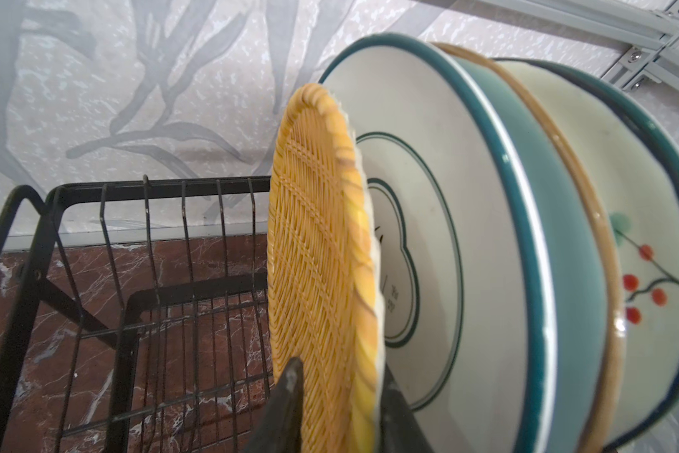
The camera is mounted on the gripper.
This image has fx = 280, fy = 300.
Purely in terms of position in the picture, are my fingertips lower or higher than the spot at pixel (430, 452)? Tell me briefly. The fingertips are higher in the picture.
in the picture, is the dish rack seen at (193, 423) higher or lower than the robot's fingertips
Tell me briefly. In the picture, the dish rack seen at (193, 423) appears lower than the robot's fingertips.
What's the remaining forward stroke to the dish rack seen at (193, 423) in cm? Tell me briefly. It's 12.2 cm.
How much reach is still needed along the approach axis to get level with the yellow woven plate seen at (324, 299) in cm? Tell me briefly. Still 4.9 cm.
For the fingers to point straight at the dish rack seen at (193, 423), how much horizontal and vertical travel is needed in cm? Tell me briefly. Move 16.2 cm left and 26.2 cm down.
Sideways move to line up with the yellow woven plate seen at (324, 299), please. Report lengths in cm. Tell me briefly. Approximately 0.6 cm left.
